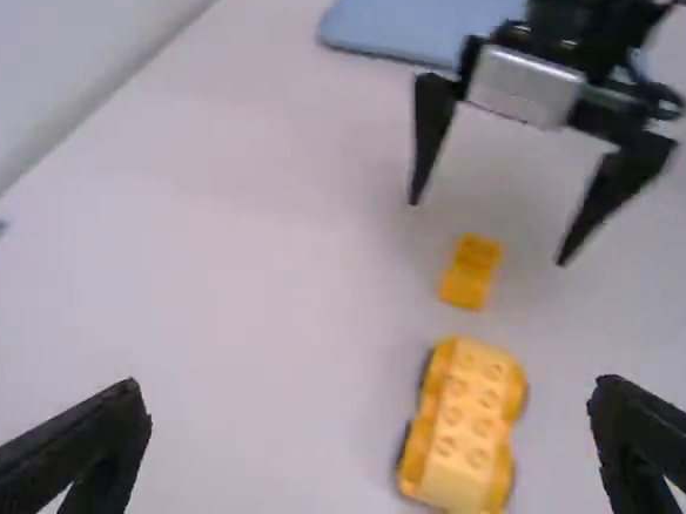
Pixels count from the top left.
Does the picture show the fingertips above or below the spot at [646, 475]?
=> Above
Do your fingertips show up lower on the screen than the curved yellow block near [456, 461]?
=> No
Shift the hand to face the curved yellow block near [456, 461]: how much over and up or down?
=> Right: 0.043 m, down: 0.128 m
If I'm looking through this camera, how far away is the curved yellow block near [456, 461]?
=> 0.227 m
